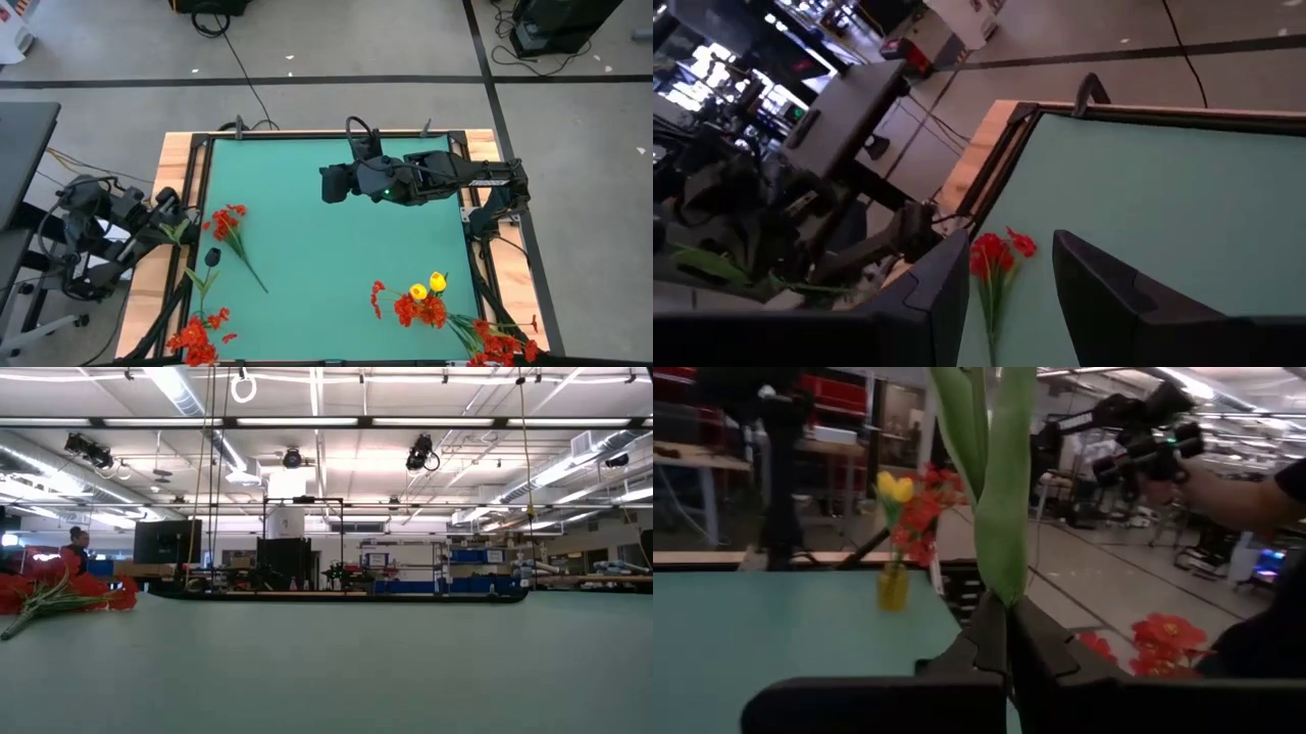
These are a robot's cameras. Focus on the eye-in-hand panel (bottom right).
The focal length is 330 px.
From end to end, how long is the yellow vase seen at (894, 587)? In m, please. -> 0.116 metres
I'm about to grab the yellow vase seen at (894, 587). How wide is it? In m, please. -> 0.069 metres
how far away is the yellow vase seen at (894, 587) from the camera in this shot
In m, please. -> 0.757 metres
